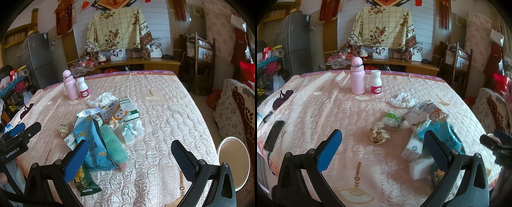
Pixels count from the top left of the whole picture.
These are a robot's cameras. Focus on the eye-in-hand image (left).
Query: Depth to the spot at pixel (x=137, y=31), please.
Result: 104.5 cm.
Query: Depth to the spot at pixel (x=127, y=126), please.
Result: 23.8 cm.
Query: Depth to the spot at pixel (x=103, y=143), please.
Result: 17.5 cm.
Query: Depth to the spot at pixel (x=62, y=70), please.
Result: 169.8 cm.
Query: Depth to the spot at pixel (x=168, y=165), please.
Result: 18.4 cm.
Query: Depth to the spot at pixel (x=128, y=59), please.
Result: 141.4 cm.
